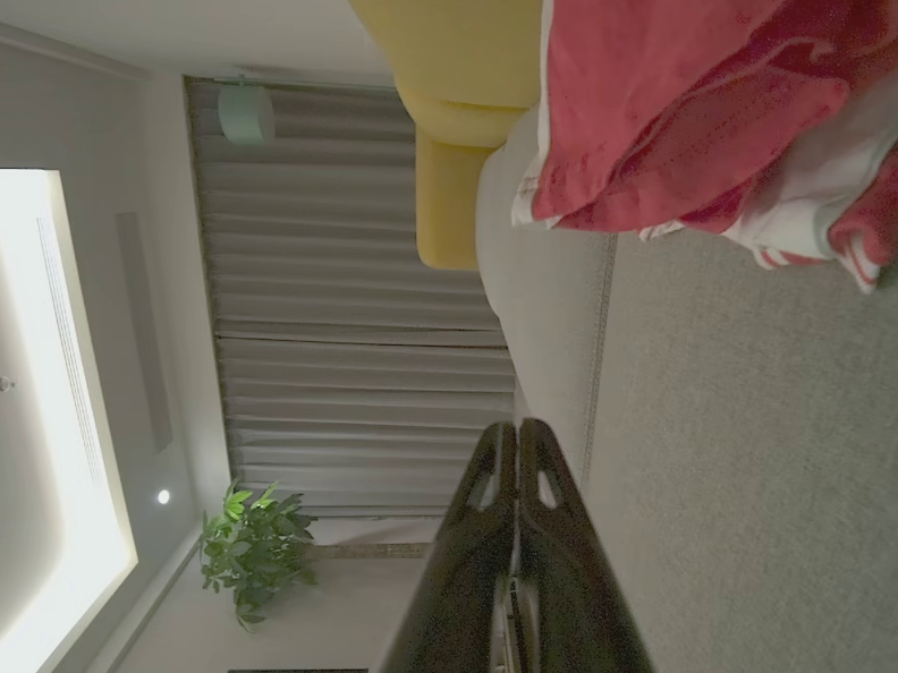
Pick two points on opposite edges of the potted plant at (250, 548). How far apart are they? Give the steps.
Actual span ≈ 69.9 cm
Edges: (204, 585), (298, 512)
Apparent span = √((298 - 204)² + (585 - 512)²) = 119 px
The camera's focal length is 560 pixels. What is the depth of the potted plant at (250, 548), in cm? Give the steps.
Distance from the camera = focal length × actual span / apparent span = 560 × 69.9 / 119 = 328.9 cm
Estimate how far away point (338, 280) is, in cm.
362.7
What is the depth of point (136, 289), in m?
3.24
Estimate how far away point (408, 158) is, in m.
3.42
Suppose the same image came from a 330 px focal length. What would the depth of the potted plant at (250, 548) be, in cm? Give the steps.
Distance from the camera = focal length × actual span / apparent span = 330 × 69.9 / 119 = 193.8 cm
